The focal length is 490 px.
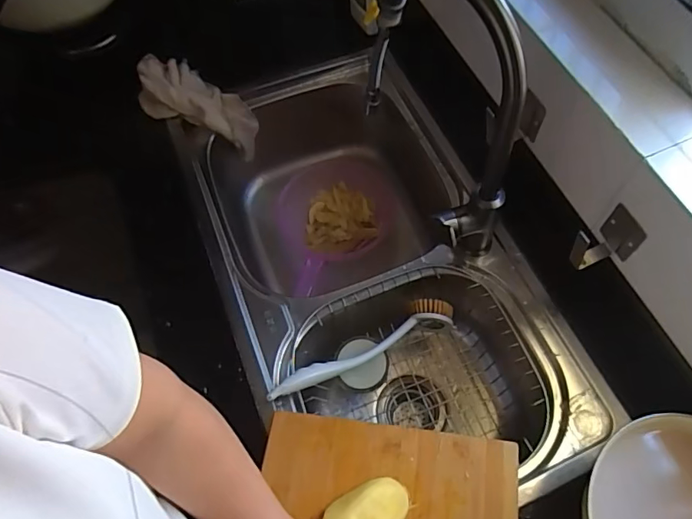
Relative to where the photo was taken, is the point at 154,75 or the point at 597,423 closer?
the point at 597,423

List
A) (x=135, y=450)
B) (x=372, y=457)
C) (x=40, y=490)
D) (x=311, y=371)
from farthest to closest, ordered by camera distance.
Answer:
(x=311, y=371), (x=372, y=457), (x=135, y=450), (x=40, y=490)

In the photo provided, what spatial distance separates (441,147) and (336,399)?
17.29 inches

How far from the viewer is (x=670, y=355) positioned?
820 millimetres

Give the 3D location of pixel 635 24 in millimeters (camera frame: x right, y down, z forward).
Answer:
(330, -266, 534)

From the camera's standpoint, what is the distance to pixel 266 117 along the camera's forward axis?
91.1cm

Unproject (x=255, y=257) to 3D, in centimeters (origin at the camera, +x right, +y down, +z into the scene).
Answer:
(-16.3, -0.2, 91.9)

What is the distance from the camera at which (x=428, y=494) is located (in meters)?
0.528

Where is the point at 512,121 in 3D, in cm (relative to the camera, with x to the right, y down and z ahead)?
(17.2, -14.0, 49.0)

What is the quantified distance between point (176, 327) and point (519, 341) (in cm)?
46.2

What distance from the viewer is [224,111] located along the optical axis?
2.815 ft

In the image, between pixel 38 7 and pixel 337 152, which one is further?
pixel 337 152

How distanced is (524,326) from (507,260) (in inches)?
3.88

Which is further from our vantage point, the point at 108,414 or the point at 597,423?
the point at 597,423

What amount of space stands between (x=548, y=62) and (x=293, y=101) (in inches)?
18.98

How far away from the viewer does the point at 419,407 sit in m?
0.705

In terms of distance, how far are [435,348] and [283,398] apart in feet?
0.891

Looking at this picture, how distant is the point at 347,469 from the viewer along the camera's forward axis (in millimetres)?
541

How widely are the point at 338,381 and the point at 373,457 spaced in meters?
0.187

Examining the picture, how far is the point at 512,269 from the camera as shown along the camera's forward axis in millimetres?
681

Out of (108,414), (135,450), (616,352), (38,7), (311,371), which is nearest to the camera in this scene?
(108,414)

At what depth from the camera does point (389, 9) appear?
52.7 centimetres

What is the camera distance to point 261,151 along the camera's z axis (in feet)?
3.126
